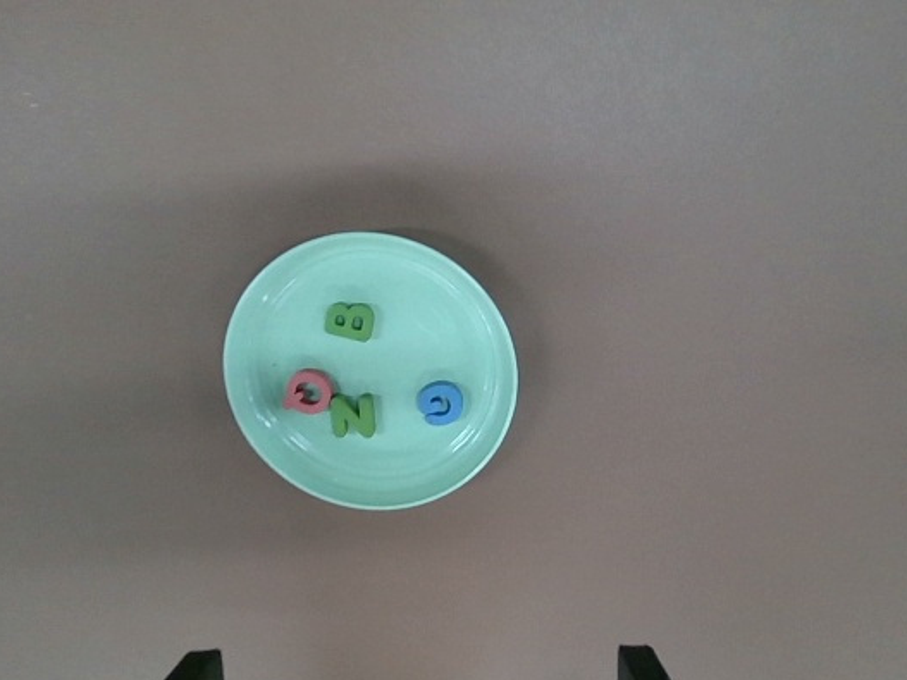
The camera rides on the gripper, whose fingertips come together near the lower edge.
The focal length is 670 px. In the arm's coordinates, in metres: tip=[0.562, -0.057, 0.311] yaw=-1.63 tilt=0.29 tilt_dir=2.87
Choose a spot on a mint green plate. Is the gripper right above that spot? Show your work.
Mint green plate: pixel (439, 331)
Spot straight below the gripper: (472, 327)
Offset right in the picture ≈ -0.022 m
Offset up in the picture ≈ -0.003 m
Picture right, in the arm's axes = (cos(yaw), sin(yaw)) = (cos(-1.63), sin(-1.63)) = (-0.059, -0.998)
Picture up, in the arm's axes = (-sin(yaw), cos(yaw)) = (0.998, -0.059)
Move = offset right * picture right + offset up * picture up = -0.022 * (-0.059, -0.998) + (-0.003) * (0.998, -0.059) = (-0.002, 0.022) m
Target = tip + move = (0.562, -0.057) + (-0.002, 0.022) = (0.560, -0.035) m
Length of the move = sqrt((-0.002)^2 + 0.022^2) = 0.022 m
Lined up (within 0.02 m)? 0.022 >= 0.02, so no
